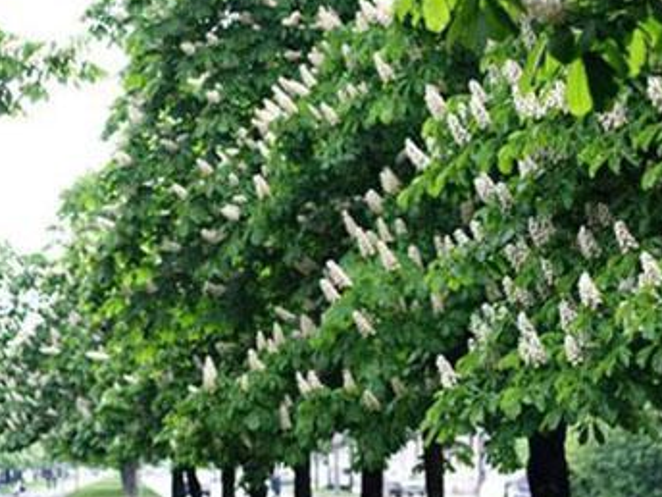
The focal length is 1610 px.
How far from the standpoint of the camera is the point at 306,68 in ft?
54.2

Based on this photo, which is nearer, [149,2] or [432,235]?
[432,235]

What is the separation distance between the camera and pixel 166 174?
18542 millimetres

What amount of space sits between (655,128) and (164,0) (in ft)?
31.9

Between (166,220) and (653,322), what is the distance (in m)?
10.0

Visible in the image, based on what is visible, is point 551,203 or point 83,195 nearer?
point 551,203

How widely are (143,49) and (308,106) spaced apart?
14.3 feet

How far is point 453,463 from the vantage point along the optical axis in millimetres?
24969

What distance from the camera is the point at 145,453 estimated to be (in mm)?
31774

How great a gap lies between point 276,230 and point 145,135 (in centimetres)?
363

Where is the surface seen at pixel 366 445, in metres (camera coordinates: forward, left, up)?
(14.56, -0.32, -1.78)

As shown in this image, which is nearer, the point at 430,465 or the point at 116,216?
the point at 116,216

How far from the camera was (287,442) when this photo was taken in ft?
51.6

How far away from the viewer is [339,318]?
41.9ft

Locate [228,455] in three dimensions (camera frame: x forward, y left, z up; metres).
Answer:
(22.81, 1.46, -2.94)

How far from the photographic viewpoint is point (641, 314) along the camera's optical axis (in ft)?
31.4

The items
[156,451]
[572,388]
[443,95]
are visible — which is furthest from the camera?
[156,451]

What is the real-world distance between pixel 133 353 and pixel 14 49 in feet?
17.7

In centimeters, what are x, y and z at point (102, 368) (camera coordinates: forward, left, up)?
(3159, 449, -237)

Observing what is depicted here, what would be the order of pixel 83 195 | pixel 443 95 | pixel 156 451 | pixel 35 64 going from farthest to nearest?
pixel 156 451 → pixel 83 195 → pixel 35 64 → pixel 443 95

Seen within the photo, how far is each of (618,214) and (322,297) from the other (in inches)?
205

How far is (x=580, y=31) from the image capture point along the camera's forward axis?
5.65m

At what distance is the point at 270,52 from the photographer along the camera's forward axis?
17924mm
